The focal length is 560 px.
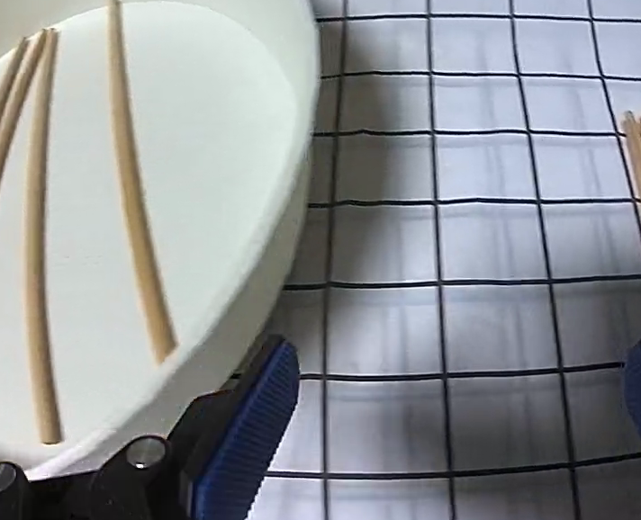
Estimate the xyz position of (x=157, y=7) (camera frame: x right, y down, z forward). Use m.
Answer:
(-0.101, -0.139, 0.286)

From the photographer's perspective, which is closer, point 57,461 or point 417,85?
point 57,461

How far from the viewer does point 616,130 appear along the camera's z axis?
0.787ft

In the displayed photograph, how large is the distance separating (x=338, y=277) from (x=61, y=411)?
0.13 m

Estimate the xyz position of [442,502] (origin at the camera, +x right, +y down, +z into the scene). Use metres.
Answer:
(0.040, 0.091, 0.188)

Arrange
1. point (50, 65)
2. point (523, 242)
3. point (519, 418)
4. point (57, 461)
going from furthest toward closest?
point (50, 65) > point (523, 242) > point (519, 418) > point (57, 461)

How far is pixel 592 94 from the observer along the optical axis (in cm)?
25.0

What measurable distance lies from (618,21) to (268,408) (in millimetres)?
282

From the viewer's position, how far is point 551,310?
210 millimetres

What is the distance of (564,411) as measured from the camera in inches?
7.61

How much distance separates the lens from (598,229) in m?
0.22

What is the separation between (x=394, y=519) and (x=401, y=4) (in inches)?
9.98

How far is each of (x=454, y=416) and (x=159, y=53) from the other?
22.7cm

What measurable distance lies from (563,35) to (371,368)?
0.20m

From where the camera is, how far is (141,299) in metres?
0.21

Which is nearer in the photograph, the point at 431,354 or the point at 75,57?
the point at 431,354

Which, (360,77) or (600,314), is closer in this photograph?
(600,314)

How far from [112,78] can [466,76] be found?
187 mm

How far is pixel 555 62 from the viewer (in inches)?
10.26

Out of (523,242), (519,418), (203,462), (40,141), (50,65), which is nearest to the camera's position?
(203,462)

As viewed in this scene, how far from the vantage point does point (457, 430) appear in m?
0.20

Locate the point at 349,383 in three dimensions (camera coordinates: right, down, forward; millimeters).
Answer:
(10, 48, 212)

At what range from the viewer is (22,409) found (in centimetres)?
20.0
